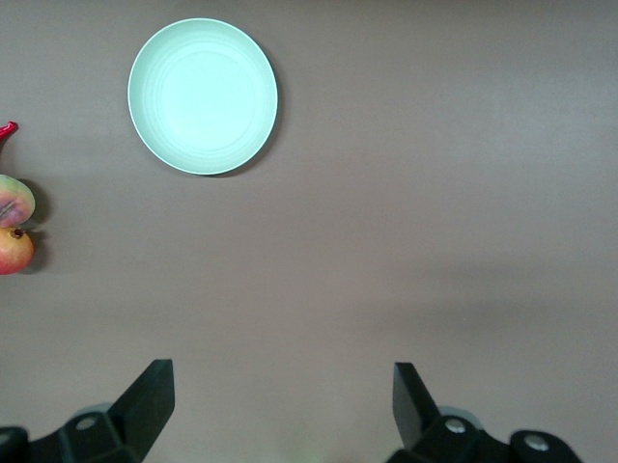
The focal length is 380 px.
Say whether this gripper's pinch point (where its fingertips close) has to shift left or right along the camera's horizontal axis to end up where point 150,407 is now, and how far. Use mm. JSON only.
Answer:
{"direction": "left", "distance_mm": 45}

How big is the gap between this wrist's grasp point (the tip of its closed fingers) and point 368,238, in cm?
46.3

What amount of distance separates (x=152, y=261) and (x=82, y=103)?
0.28 metres

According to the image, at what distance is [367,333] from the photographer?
63.8 centimetres

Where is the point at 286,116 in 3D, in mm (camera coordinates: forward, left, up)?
(585, 39, 183)

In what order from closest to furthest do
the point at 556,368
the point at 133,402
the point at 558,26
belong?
the point at 133,402 → the point at 558,26 → the point at 556,368

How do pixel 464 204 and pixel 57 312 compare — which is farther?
pixel 57 312

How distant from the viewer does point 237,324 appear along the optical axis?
0.64 m

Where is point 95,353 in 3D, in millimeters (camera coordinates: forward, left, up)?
(655, 383, -214)

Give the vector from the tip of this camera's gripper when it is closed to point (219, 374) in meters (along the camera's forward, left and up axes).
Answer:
(0.493, 0.151, -0.191)

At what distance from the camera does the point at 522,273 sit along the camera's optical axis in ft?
2.02

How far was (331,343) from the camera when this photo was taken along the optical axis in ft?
2.11

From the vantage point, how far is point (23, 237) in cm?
58.6

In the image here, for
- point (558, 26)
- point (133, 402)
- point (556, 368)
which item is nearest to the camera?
point (133, 402)

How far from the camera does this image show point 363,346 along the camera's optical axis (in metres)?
0.64

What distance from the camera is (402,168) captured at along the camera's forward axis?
1.948ft

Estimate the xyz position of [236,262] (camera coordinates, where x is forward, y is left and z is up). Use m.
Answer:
(0.624, 0.126, -0.050)

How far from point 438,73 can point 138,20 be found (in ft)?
1.53

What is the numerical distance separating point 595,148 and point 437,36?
0.998 feet

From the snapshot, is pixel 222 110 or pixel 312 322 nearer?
pixel 222 110

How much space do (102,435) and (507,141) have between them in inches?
25.08

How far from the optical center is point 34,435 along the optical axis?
0.68m

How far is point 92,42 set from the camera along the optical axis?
22.59 inches

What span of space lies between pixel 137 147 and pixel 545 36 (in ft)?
2.14

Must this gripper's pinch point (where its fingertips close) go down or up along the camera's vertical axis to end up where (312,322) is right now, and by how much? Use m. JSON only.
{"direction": "down", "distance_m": 0.093}

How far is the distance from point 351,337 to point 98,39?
0.63 meters

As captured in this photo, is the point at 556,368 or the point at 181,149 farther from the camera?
the point at 556,368
